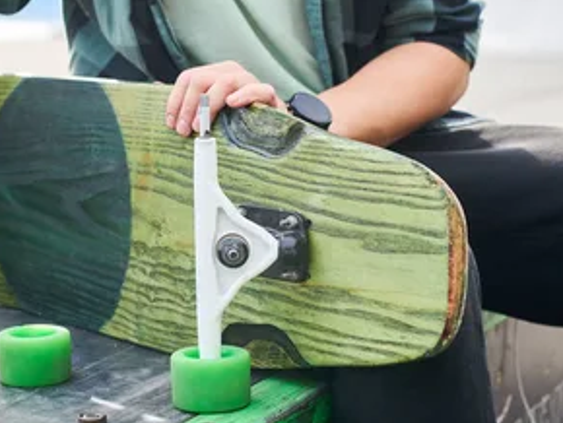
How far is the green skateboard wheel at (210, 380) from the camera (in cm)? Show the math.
Endpoints: (170, 380), (251, 380)
Real span ~ 8.5 cm
Span in the image = 251 - 170 = 81 px
Focal length ~ 1300 px
Depth = focal length * real span / span in the image = 1300 * 8.5 / 81 = 136.4 cm
